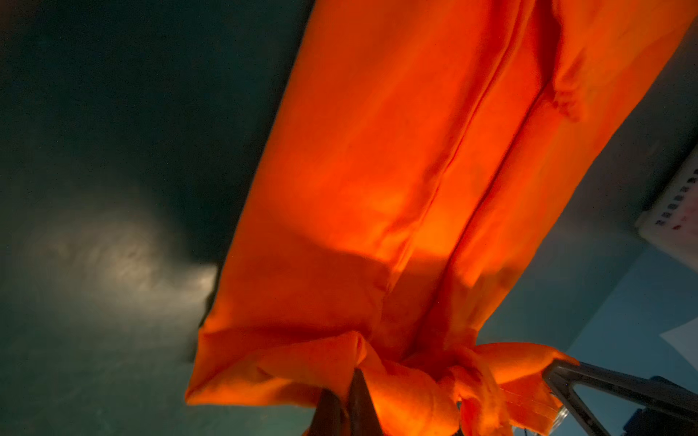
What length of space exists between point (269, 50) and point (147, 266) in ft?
0.28

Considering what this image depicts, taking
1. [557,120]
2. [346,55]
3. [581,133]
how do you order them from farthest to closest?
[581,133] > [557,120] > [346,55]

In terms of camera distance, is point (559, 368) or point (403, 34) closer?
point (403, 34)

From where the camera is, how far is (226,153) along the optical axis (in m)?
0.09

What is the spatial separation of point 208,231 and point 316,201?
0.144ft

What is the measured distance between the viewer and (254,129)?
8.8 centimetres

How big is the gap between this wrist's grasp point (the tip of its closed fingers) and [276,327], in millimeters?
38

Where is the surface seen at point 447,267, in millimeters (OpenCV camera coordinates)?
(68, 25, 164)

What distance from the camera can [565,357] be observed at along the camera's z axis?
0.551ft

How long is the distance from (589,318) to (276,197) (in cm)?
65.1

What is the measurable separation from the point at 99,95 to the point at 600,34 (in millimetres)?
217

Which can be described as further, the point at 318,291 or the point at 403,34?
the point at 318,291

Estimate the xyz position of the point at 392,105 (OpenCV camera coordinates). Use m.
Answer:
(0.019, -0.046, 0.098)

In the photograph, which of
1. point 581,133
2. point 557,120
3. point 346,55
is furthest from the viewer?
point 581,133

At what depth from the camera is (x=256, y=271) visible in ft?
0.34

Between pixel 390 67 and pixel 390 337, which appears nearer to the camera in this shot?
pixel 390 67

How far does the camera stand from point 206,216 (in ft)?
0.31

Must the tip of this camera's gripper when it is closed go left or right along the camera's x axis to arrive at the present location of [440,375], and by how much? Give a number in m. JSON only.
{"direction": "right", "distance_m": 0.060}

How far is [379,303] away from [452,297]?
0.06 meters

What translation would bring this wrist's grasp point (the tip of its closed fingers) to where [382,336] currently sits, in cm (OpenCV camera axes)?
(2.5, 1.4, 6.4)

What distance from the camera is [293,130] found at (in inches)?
3.47

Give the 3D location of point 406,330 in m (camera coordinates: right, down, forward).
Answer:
(0.042, 0.066, 0.169)

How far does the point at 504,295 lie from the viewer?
0.21 metres

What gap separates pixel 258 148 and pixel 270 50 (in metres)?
0.03

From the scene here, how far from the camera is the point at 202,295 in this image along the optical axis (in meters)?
0.11

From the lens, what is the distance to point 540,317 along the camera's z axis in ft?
1.08

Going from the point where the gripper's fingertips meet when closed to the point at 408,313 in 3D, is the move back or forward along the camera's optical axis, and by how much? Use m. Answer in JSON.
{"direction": "forward", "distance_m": 0.069}
